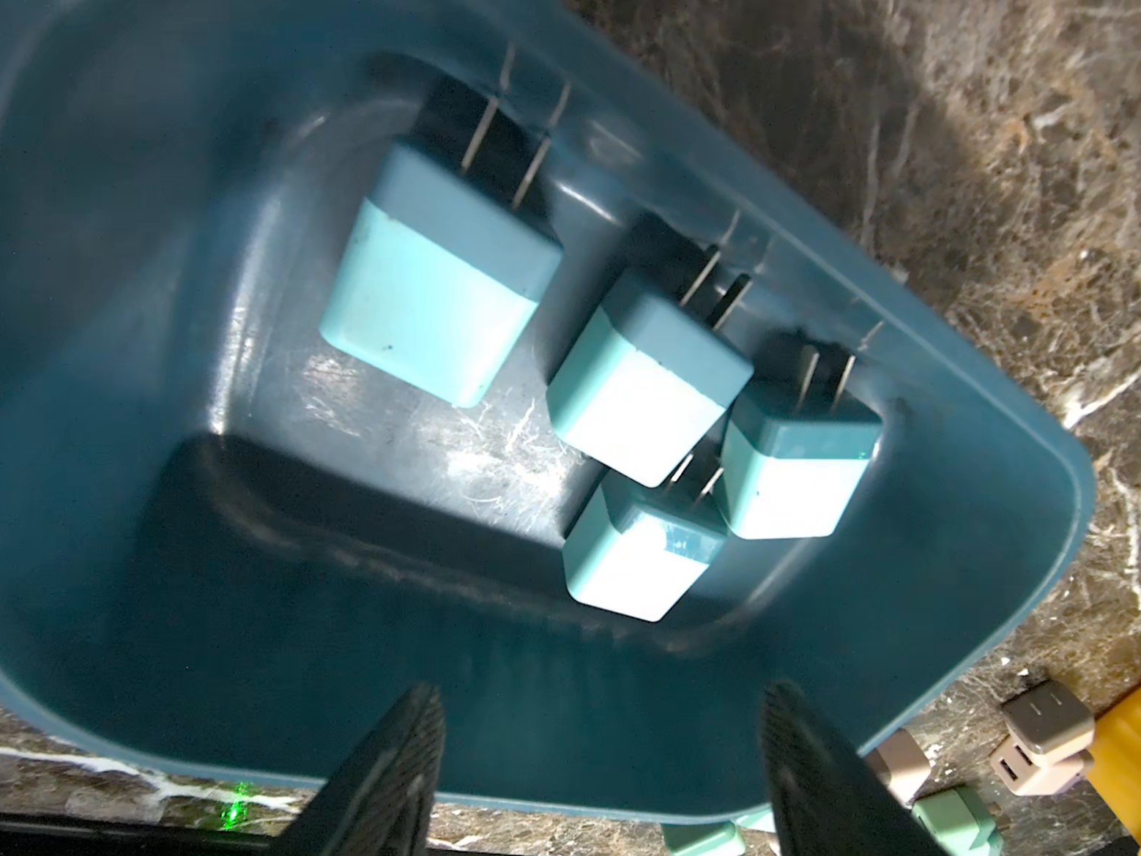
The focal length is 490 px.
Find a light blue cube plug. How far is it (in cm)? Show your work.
Position in the image: (447, 271)
Edge pixels: (389, 373), (482, 191)
Size in the image = sqrt((482 - 389)**2 + (373 - 191)**2) = 204 px
Actual size ~ 4.4 cm
Distance from the camera = focal length * actual size / size in the image = 490 * 4.4 / 204 = 10.6 cm
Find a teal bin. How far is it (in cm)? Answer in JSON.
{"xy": [232, 537], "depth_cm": 14.7}
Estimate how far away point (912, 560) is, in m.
0.175
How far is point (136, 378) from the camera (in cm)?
11.3
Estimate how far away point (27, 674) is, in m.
0.095
